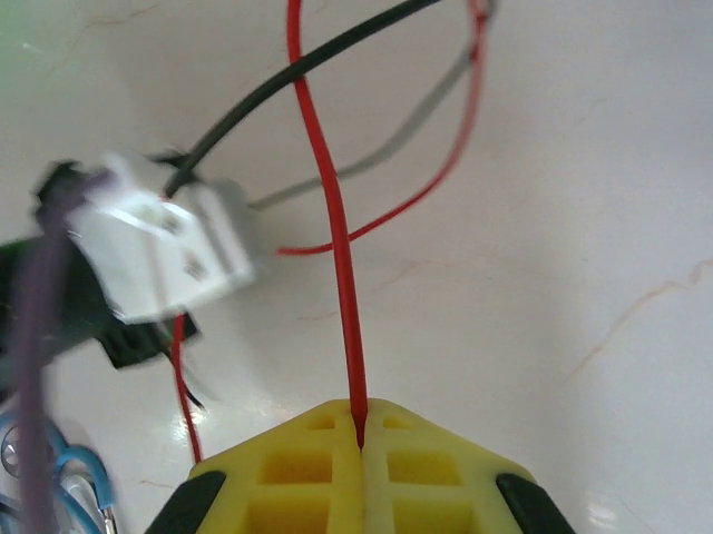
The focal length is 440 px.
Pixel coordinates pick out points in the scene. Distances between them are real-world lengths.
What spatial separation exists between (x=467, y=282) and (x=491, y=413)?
0.244 ft

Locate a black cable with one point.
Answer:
(289, 78)

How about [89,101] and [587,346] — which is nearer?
[587,346]

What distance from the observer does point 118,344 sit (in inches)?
9.01

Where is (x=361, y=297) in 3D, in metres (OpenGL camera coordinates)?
(0.004, -0.019, -0.267)

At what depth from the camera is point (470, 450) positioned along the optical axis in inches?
2.78

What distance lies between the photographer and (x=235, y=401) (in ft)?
0.98

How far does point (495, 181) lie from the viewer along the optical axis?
0.24 metres

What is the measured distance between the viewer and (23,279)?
0.18m

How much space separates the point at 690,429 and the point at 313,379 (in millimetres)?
201

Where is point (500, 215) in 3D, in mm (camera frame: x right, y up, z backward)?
(80, 28, -239)

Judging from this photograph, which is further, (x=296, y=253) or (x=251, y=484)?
(x=296, y=253)

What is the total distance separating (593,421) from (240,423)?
0.712 ft

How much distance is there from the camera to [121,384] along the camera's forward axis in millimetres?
336

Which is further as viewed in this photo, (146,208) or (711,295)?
(711,295)

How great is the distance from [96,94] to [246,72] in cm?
13.8

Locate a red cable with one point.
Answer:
(333,244)

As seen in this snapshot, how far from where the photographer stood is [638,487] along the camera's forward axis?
21.8 centimetres

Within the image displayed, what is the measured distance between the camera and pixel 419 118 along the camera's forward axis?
25.3 cm
